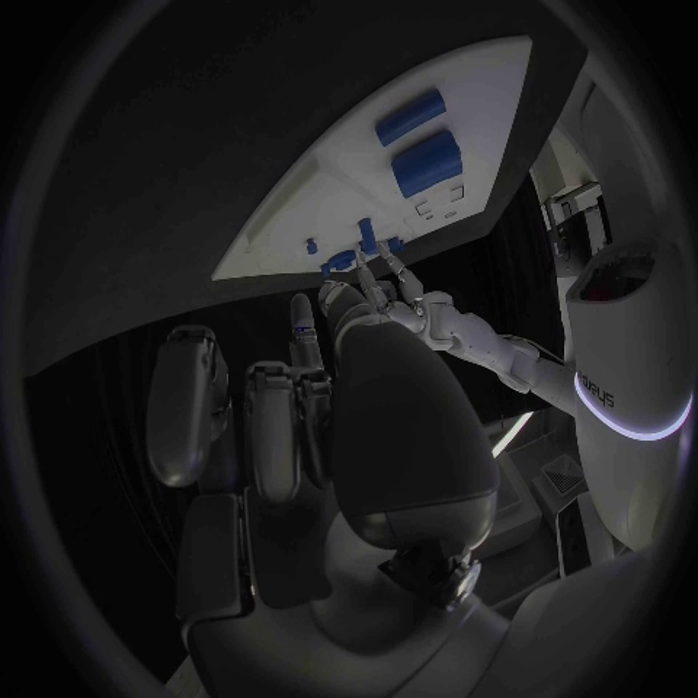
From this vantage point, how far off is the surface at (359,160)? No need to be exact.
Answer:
Its depth is about 124 mm.
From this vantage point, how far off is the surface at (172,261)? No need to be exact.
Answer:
Its depth is about 147 mm.
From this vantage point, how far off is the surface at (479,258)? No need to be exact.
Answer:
Its depth is about 1102 mm.
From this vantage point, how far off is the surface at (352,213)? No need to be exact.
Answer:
Its depth is about 199 mm.
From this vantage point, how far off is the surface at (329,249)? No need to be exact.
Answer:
Its depth is about 293 mm.
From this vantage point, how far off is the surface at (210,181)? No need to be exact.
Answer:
Its depth is about 95 mm.
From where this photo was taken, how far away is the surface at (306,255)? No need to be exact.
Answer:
It's 275 mm away.
